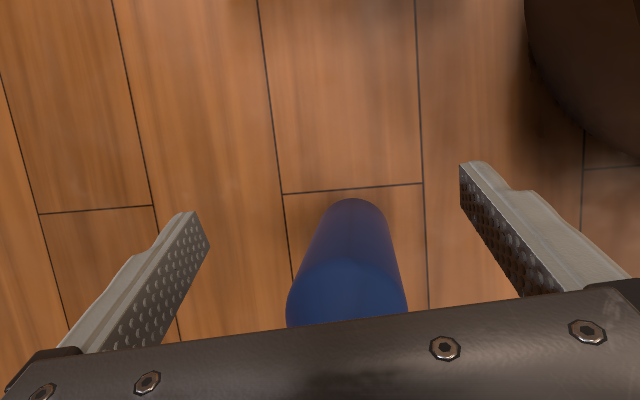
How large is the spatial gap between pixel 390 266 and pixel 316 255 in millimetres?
38

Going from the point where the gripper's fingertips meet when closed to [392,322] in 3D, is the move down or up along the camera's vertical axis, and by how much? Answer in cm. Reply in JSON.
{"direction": "down", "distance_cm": 1.8}

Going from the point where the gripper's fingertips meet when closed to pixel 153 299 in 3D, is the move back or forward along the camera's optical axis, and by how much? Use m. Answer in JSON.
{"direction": "back", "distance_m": 0.037}

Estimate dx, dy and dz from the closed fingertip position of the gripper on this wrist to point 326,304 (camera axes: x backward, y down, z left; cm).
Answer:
(0.5, 4.0, 0.0)

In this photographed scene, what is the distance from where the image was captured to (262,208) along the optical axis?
1.031 ft

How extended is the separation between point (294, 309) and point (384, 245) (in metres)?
0.071

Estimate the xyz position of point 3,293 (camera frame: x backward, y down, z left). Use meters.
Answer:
(-0.366, 0.096, 0.325)

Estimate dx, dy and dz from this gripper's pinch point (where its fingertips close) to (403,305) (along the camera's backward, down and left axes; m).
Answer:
(-0.009, 0.044, -0.035)

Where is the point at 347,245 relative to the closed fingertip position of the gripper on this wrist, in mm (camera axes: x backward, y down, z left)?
(-31, 20, -12)

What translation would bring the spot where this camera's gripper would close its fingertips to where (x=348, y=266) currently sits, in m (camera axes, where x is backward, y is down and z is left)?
(-0.008, 0.027, -0.010)

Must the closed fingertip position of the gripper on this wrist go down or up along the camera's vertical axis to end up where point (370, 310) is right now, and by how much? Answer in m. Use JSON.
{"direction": "down", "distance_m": 0.042}

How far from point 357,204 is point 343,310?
13.9cm

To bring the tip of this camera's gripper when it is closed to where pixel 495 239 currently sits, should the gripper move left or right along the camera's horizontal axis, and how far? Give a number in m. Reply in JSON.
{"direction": "right", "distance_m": 0.054}

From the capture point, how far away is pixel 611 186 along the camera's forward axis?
277mm

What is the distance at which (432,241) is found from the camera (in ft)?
0.993

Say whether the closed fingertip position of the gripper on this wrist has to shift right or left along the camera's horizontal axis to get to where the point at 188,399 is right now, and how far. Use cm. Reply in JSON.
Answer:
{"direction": "left", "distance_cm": 2.3}

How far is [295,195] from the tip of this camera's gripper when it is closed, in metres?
0.157

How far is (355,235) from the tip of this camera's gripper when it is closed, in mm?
53

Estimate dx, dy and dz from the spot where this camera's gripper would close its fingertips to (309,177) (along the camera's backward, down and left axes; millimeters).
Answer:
(-151, -23, 11)

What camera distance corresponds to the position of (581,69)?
21.2cm
